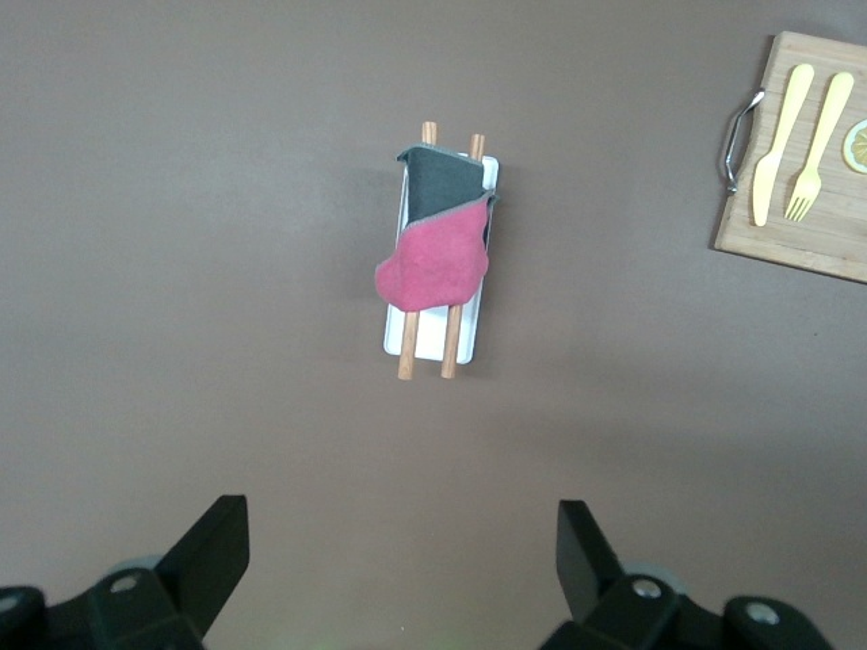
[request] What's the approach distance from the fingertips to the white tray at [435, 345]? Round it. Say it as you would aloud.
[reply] forty-two centimetres
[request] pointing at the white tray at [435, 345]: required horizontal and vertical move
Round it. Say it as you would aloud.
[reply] one centimetre right, then one centimetre up
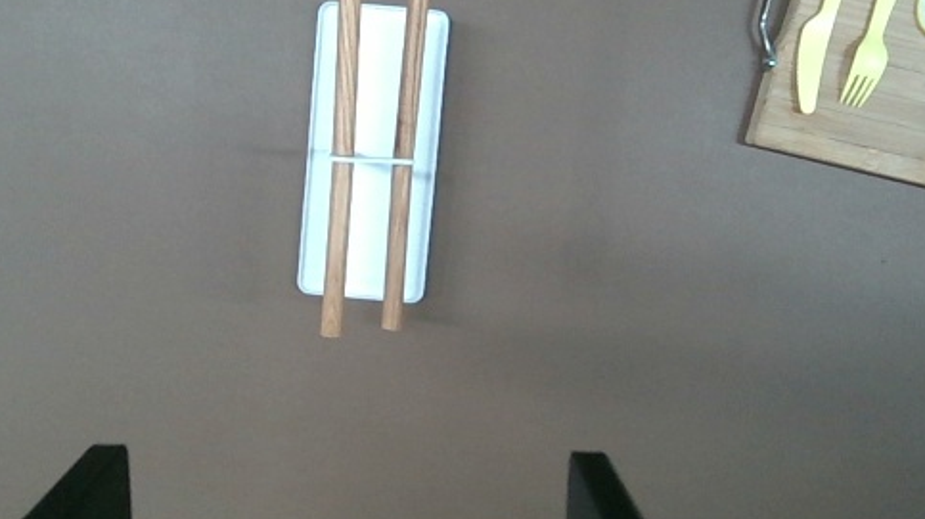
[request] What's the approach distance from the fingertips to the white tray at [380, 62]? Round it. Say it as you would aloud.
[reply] forty-one centimetres
